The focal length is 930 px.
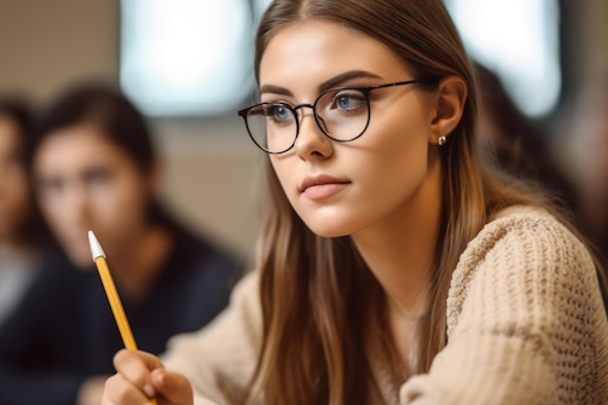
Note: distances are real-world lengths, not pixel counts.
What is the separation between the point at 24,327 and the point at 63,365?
0.48 feet

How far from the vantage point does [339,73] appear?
3.58 feet

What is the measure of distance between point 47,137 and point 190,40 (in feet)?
6.77

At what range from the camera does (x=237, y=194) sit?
169 inches

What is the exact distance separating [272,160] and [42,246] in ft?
6.18

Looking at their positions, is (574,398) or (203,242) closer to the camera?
(574,398)

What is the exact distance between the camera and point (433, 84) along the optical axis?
1174 mm

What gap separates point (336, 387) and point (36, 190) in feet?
4.31

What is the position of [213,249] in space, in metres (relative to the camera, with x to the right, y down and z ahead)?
(-0.21, 0.11, 2.18)

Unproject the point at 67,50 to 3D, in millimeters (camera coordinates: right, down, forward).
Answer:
(-1077, -693, 4192)

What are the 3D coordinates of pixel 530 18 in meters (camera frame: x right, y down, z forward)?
(1.01, -0.82, 4.17)

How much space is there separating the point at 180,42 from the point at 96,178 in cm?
216

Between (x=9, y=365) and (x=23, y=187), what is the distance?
0.96 m

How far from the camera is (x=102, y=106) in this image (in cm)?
221

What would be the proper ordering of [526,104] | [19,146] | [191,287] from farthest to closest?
[526,104]
[19,146]
[191,287]

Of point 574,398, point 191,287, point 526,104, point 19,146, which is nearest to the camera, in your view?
point 574,398

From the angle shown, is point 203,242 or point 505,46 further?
point 505,46

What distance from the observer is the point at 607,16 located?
4.17 m

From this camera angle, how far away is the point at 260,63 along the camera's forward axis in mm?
1239

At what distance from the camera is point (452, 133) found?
1.25 m

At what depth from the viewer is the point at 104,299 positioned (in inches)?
86.2

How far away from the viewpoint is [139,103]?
4120mm

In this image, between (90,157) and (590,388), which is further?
(90,157)
